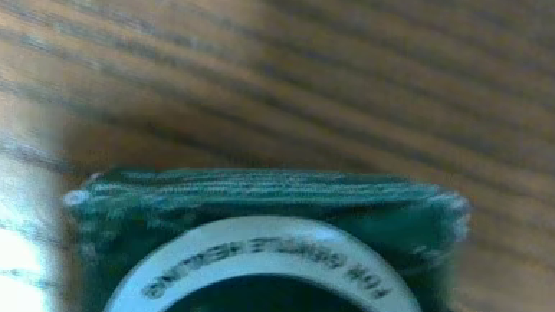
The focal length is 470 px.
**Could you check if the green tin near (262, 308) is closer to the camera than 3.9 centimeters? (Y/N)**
N

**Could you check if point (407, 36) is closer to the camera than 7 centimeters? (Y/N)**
N

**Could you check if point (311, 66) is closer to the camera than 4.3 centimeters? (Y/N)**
N

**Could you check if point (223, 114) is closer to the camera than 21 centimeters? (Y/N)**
Y

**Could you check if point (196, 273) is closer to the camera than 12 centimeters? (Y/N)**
Y

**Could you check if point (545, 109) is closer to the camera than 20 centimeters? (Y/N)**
Y

